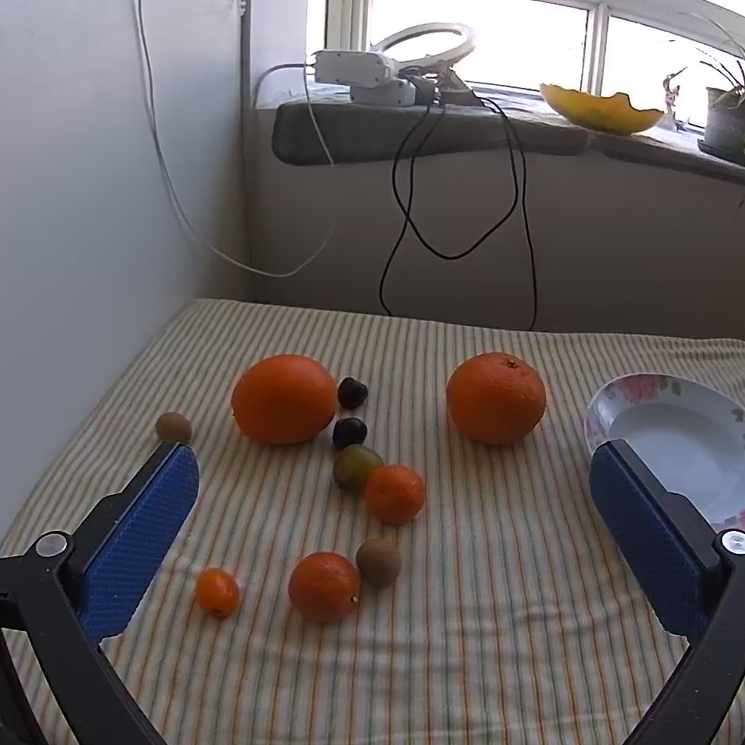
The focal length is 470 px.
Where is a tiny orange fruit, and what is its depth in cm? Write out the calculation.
Location: (394, 494)
Edge pixels: (364, 494), (425, 494)
Size in pixels = 425 - 364 = 61 px
Real size: about 3.7 cm
Distance from the camera = focal length * real size / size in pixels = 470 * 3.7 / 61 = 28.5 cm
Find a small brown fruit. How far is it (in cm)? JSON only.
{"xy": [376, 559], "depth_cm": 22.8}
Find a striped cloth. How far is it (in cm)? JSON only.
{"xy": [516, 652], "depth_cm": 19.2}
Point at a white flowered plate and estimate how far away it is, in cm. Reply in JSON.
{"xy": [701, 442], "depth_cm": 31.9}
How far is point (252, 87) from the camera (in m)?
0.570
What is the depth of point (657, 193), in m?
0.571
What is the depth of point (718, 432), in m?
0.315
